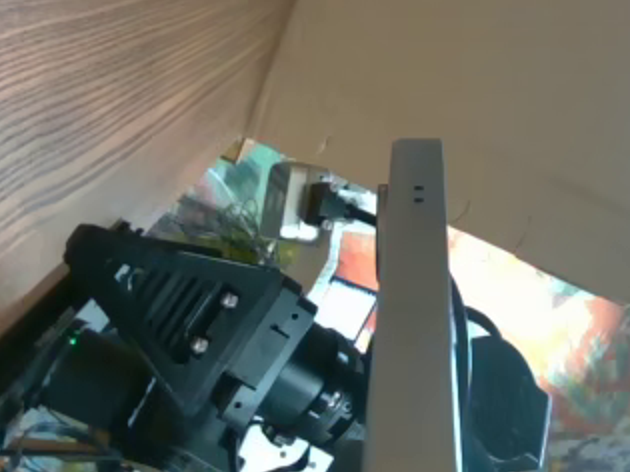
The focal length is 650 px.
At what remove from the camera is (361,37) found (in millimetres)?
855

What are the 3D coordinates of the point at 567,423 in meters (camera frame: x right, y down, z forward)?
(1.211, 0.901, 2.964)

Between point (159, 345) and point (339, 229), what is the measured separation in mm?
116

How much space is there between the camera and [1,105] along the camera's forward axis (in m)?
0.326

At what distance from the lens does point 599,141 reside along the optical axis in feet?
2.771

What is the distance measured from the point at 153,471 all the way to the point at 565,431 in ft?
9.719

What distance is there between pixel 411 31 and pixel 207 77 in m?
0.324

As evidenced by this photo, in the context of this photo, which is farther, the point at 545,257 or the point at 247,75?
the point at 545,257

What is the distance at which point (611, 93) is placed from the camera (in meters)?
0.811

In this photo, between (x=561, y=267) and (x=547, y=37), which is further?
(x=561, y=267)

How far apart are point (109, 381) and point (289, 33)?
1.831 ft

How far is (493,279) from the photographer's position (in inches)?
102.00

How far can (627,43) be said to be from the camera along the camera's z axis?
2.551 feet

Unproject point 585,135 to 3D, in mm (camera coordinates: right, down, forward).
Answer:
(369, -138, 844)

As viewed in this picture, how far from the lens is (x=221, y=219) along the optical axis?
8.363 feet

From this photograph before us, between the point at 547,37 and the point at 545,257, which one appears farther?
the point at 545,257

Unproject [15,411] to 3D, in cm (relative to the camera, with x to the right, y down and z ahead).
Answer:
(-19.0, 11.3, 44.5)

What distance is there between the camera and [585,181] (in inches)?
34.45

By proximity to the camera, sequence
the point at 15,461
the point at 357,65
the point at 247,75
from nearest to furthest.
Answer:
the point at 15,461, the point at 247,75, the point at 357,65

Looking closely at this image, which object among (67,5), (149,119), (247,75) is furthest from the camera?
(247,75)

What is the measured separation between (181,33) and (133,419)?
28.2 cm

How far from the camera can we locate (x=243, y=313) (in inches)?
10.62

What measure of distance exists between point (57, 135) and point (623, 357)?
112.81 inches
